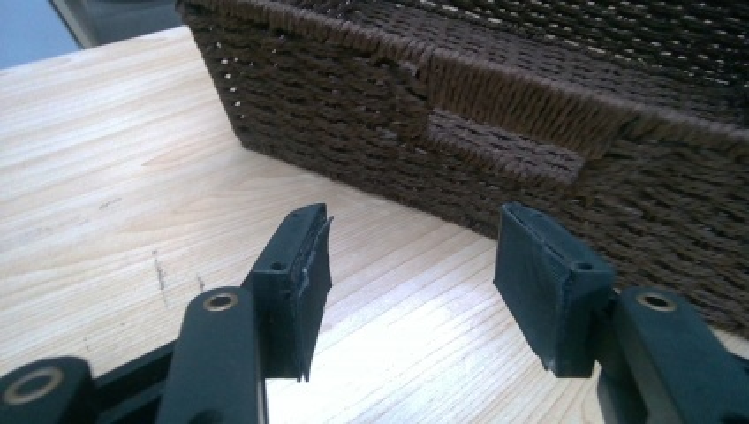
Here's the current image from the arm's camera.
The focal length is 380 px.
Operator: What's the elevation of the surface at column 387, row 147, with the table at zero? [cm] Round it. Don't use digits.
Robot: five centimetres
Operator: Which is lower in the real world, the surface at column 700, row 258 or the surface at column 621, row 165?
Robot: the surface at column 700, row 258
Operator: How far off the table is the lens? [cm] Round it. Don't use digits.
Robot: twenty-one centimetres
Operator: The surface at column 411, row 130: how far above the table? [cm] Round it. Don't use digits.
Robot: seven centimetres
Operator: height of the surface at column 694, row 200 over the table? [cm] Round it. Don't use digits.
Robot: eight centimetres
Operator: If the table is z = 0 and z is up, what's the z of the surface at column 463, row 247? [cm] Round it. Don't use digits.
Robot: zero centimetres
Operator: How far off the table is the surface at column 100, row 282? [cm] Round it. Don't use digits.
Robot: zero centimetres
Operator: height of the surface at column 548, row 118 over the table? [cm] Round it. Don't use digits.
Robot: ten centimetres
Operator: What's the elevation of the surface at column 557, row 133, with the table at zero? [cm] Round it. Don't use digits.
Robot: nine centimetres
